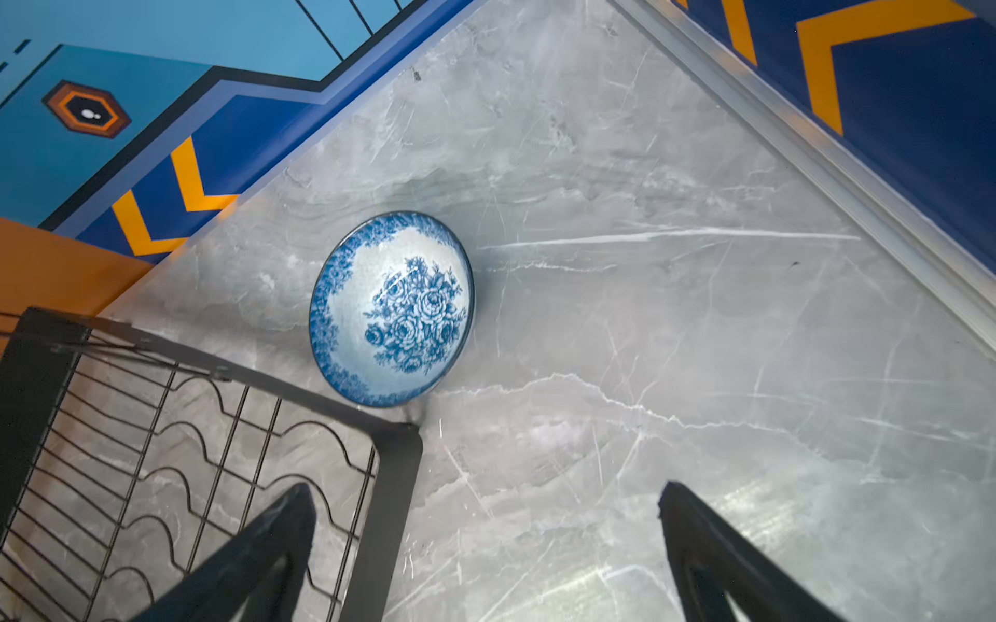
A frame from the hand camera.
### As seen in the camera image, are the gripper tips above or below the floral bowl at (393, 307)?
The gripper tips appear below the floral bowl at (393, 307) in the camera image.

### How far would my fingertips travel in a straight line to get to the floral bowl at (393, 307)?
My estimate: 19.6cm.

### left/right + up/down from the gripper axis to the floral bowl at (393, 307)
It's 6.9cm to the left and 3.9cm down in the gripper's frame.

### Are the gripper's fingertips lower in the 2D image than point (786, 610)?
No.

